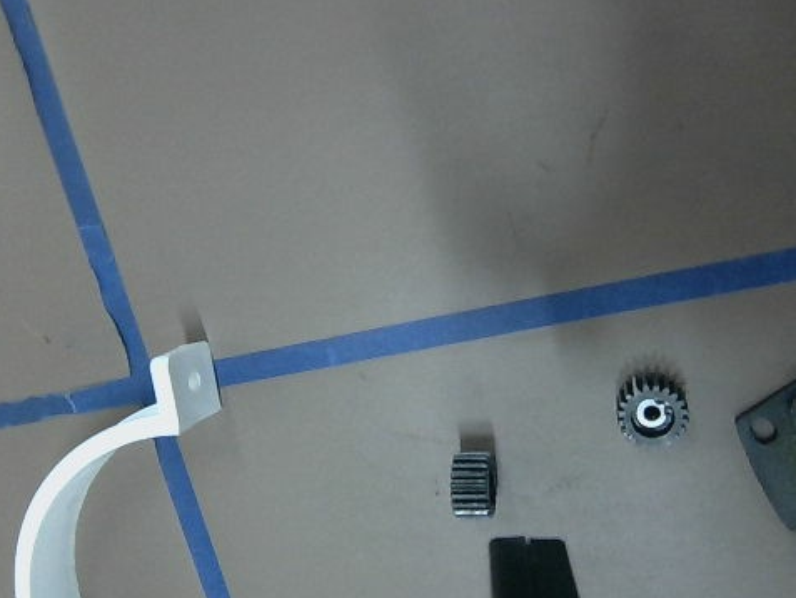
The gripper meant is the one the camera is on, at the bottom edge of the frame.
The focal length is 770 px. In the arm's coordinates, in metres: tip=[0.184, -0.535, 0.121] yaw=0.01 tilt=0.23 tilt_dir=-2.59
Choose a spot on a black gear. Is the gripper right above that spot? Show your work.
Black gear: at (653, 406)
Spot straight below the gripper: (564, 409)
Error right in the image ≈ 0.029 m
Error up in the image ≈ 0.004 m
Image right, in the arm's axes = (cos(yaw), sin(yaw)) = (cos(0.01), sin(0.01)) = (1.000, 0.010)
Image up, in the arm's axes = (-sin(yaw), cos(yaw)) = (-0.010, 1.000)
Move = error right × image right + error up × image up = 0.029 × (1.000, 0.010) + 0.004 × (-0.010, 1.000) = (0.029, 0.004) m
Goal = tip + move = (0.184, -0.535) + (0.029, 0.004) = (0.213, -0.531) m
Distance to move = √(0.029² + 0.004²) = 0.029 m
Lined up (within 0.02 m)? 0.029 ≥ 0.02, so no
